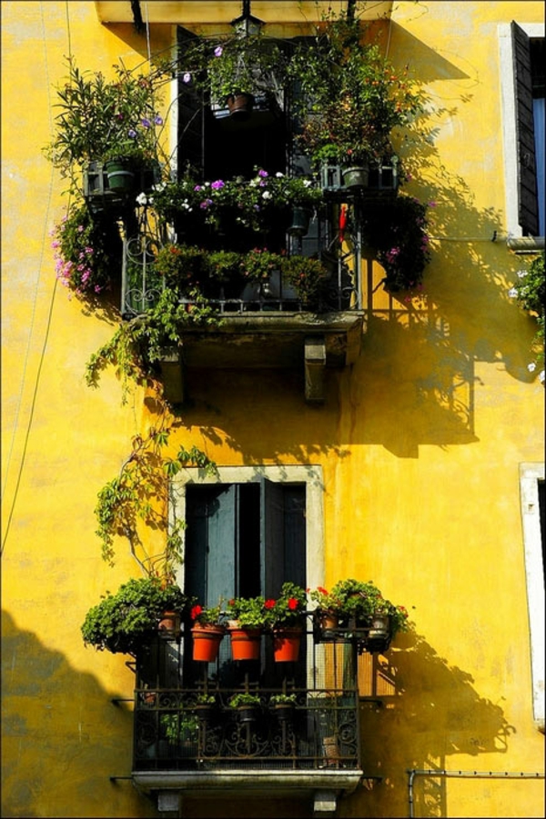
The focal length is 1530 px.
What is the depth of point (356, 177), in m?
11.711
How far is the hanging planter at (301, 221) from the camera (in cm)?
1177.3
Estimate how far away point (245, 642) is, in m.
10.844
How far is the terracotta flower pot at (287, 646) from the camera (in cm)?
1086.7
